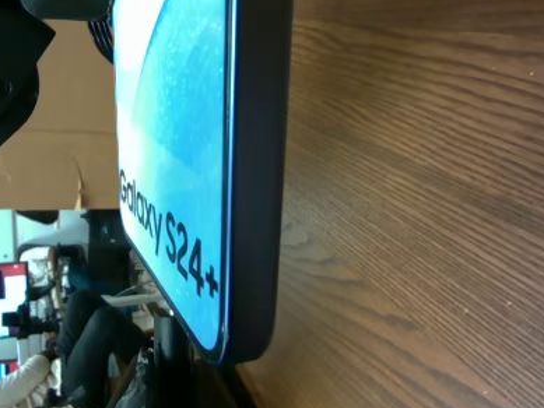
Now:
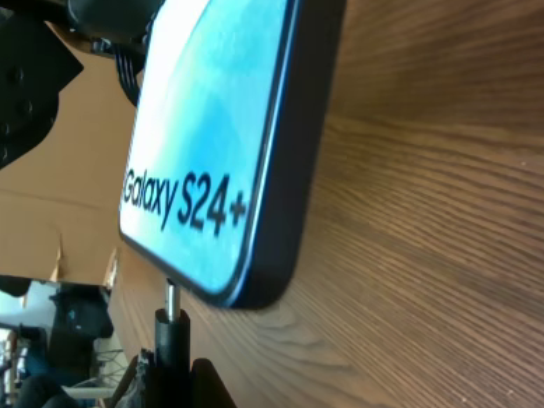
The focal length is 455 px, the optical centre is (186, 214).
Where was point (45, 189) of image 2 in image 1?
[54, 122]
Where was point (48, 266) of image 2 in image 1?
[71, 196]
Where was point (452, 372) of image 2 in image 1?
[455, 286]
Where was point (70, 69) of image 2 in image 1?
[42, 36]
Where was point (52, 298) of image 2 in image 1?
[83, 216]
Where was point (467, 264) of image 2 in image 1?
[471, 182]
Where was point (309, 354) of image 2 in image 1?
[323, 270]
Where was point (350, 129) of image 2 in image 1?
[352, 39]
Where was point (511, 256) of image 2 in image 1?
[514, 173]
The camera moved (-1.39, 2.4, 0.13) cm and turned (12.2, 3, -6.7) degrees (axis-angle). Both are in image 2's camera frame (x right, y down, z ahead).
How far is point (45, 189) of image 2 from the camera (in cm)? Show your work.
Match in image 1: (54, 122)
Lens distortion: small
Without the rotation = (54, 122) rotated by (-12.2, -3, 6.7) degrees = (37, 203)
Shift in y = 203 - 189 = 14 px
Pixels from centre = 203 - 214 = -11 px
Depth = (focal length × move down - pixels from centre × move ahead) / shift = (455 × 2.4 - (-11) × 0.13) / 14 = (1092 - (-1.43)) / 14 = 1093.43 / 14 = 78.1 cm
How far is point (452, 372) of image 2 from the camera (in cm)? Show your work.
Match in image 1: (455, 286)
Lens distortion: small
Without the rotation = (455, 286) rotated by (-12.2, -3, 6.7) degrees = (424, 418)
Shift in y = 418 - 372 = 46 px
Pixels from centre = 418 - 214 = 204 px
Depth = (focal length × move down - pixels from centre × move ahead) / shift = (455 × 2.4 - 204 × 0.13) / 46 = (1092 - 26.52) / 46 = 1065.48 / 46 = 23.2 cm
